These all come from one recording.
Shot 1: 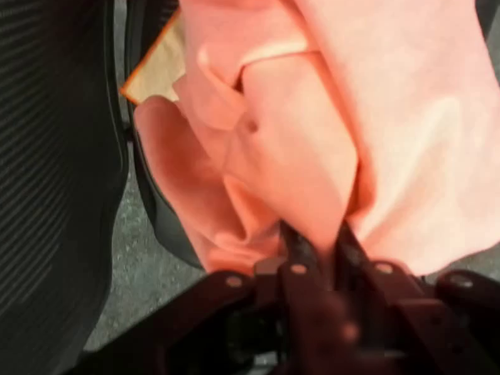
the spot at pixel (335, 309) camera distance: 10.3 centimeters.
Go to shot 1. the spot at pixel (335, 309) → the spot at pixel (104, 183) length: 51.4 centimeters.
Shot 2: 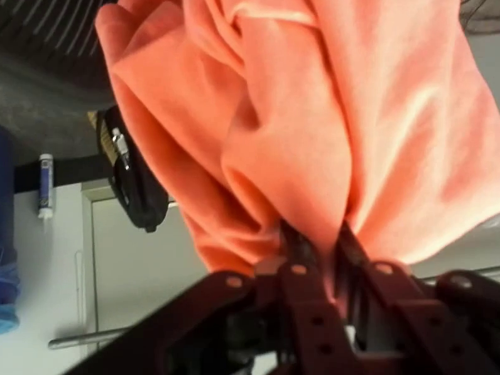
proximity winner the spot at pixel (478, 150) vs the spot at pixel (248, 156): The spot at pixel (248, 156).
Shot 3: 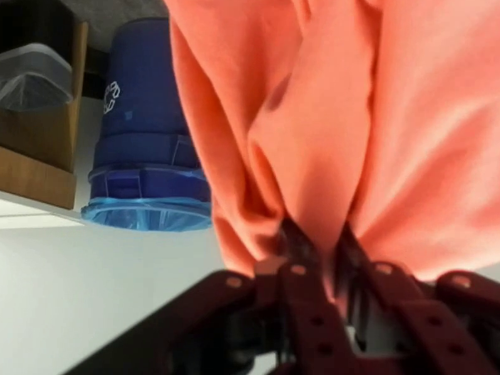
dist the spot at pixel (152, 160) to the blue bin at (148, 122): 18.5 centimeters.
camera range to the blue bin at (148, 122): 193.2 centimeters.
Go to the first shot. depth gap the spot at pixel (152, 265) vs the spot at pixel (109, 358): 131.3 centimeters.
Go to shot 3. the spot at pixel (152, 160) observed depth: 185.1 centimeters.
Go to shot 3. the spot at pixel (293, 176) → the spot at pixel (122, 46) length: 220.6 centimeters.
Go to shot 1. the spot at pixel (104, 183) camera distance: 57.4 centimeters.
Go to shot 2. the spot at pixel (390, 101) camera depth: 16.6 centimeters.
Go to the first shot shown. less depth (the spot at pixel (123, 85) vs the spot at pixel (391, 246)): The spot at pixel (391, 246).
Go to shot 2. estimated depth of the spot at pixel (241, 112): 16.4 centimeters.
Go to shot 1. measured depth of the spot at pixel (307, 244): 14.9 centimeters.
